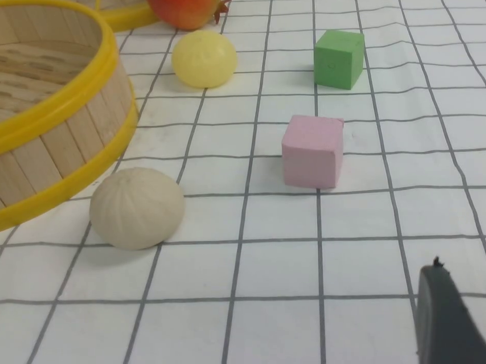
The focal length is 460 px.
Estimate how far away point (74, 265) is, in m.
0.269
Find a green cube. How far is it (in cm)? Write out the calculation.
Position in the image: (340, 44)
Endpoints: (335, 87), (341, 31)
Apparent size = sqrt((341 - 335)**2 + (87 - 31)**2) = 56 px
Physical size ~ 4.7 cm
Distance from the camera = focal length * physical size / apparent size = 460 * 4.7 / 56 = 38.6 cm
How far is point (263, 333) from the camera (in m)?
0.233
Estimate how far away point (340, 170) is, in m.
0.319
